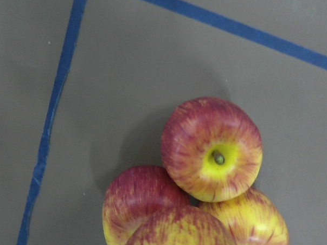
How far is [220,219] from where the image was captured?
6.84 inches

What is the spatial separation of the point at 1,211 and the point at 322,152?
0.295m

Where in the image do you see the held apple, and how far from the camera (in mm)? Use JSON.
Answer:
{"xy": [179, 233], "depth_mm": 117}

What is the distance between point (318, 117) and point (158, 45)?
0.484ft

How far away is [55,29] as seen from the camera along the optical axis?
19.6 centimetres

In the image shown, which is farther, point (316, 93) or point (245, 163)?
point (316, 93)

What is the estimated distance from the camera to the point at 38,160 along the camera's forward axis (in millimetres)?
219

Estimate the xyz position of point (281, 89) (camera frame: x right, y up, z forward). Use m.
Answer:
(0.098, 0.027, 0.211)

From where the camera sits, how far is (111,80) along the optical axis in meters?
0.205

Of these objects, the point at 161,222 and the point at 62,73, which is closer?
the point at 161,222

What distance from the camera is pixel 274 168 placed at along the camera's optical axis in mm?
225

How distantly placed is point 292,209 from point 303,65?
0.428ft

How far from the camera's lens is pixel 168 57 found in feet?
0.664

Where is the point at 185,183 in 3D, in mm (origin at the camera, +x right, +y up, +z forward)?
(14, -39, 160)

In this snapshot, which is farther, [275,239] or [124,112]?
[124,112]

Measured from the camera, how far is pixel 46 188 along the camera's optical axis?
8.84 inches

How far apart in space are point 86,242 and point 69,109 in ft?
0.422

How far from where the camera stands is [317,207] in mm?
235
